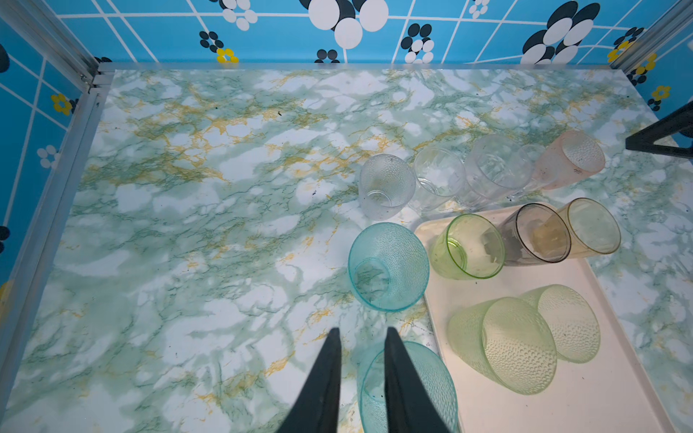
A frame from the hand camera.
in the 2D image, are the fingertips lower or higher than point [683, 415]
higher
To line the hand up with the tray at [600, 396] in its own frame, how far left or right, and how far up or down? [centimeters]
right by 30.8, then down by 26.4
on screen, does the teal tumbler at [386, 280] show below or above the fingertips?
above
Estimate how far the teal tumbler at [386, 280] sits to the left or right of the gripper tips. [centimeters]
right by 3.8
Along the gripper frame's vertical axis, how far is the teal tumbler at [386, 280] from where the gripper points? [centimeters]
down by 15.6
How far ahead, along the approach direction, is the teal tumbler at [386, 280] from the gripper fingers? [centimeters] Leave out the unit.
19.4
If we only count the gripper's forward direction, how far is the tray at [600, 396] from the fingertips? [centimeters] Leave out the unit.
10.8
